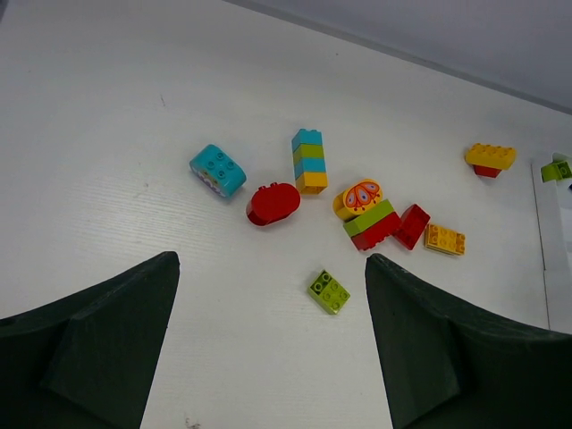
Prompt: Suppose the photo is turned upside down. Does the cyan brick near 216,171 end up nearer the bottom than the flat orange brick near 444,239?
Response: yes

Prompt: Which side of the cyan brick near 216,171 would I tap, right or left as seen in the image, to move it closer to the flat orange brick near 444,239?
Response: left

Prompt: After turning the image 90 degrees counterclockwise, is the flat orange brick near 444,239 above or below the lime brick near 328,291?
Response: above

Prompt: Seen from the camera, to align the gripper with the lime brick near 328,291, should I move the lime brick near 328,291 left or right?
Response: left

Prompt: Of the gripper's right or left sides in the wrist camera view, which one lacks the cyan brick near 216,171?
Response: right

